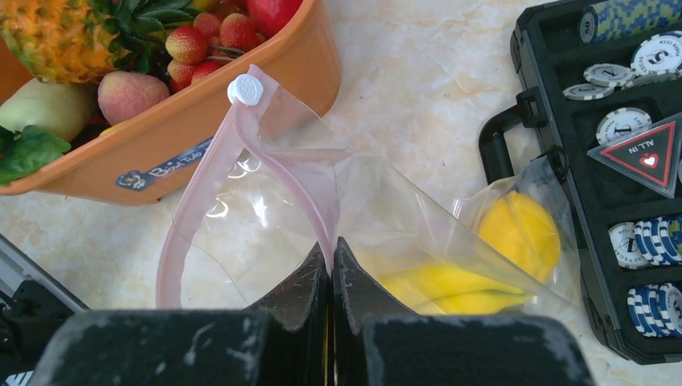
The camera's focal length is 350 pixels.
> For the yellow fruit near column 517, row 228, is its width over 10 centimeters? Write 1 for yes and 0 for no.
0
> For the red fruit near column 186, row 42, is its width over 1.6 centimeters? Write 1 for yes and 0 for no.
1
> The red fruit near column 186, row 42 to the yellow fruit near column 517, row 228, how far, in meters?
Roughly 0.347 meters.
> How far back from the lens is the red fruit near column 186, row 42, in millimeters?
Roughly 339 millimeters.
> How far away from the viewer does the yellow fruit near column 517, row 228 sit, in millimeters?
Roughly 274 millimeters.
